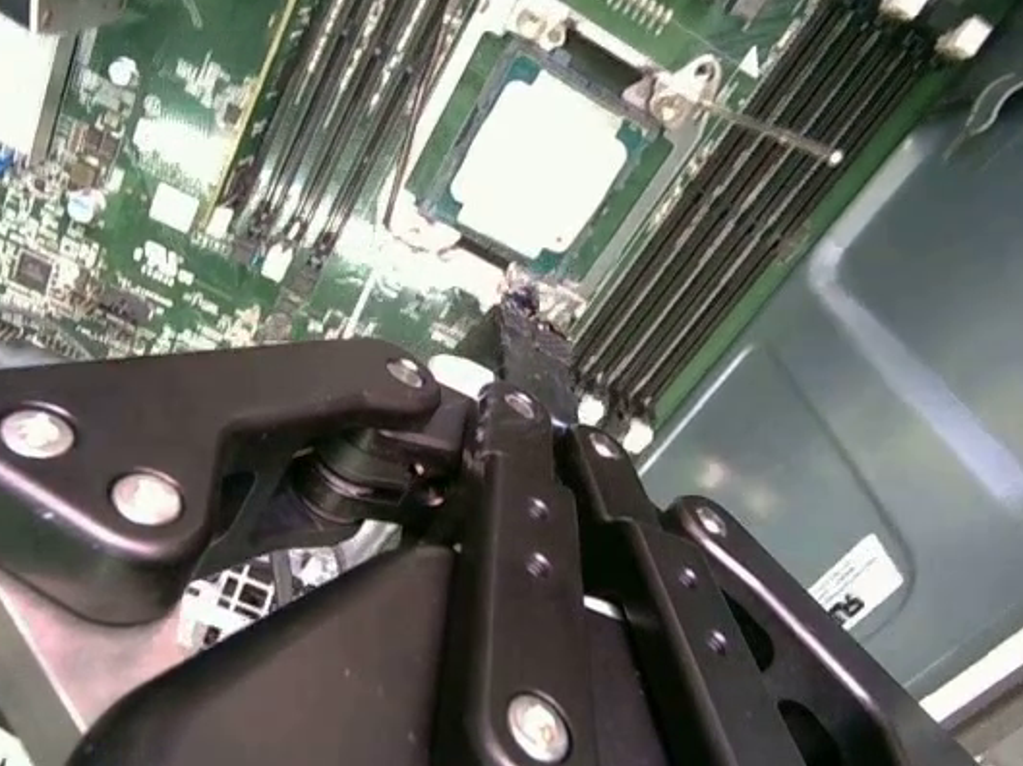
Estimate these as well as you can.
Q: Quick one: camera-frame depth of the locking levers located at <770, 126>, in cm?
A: Along the camera's viewing axis, the locking levers located at <770, 126> is 22.6 centimetres out.
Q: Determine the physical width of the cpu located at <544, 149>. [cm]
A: The true width of the cpu located at <544, 149> is 4.3 centimetres.
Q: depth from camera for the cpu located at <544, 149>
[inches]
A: The cpu located at <544, 149> appears at a camera distance of 8.9 inches.
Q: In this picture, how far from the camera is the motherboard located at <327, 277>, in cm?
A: The estimated depth of the motherboard located at <327, 277> from the camera is 25.7 centimetres.
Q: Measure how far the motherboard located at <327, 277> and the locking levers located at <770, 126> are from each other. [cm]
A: The motherboard located at <327, 277> and the locking levers located at <770, 126> are 14.6 centimetres apart.
